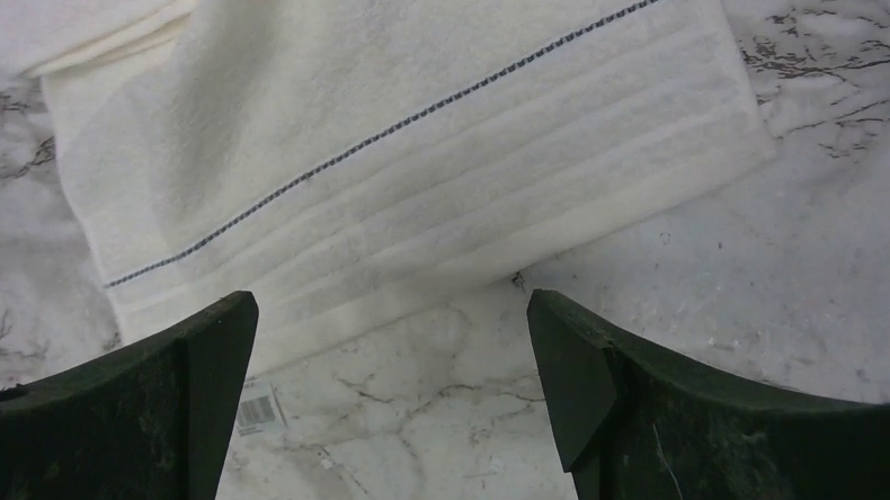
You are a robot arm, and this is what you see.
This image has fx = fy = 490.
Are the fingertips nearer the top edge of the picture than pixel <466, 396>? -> yes
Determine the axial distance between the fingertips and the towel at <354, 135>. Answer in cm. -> 8.2 cm
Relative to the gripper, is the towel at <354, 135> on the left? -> yes
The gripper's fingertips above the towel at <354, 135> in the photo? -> no
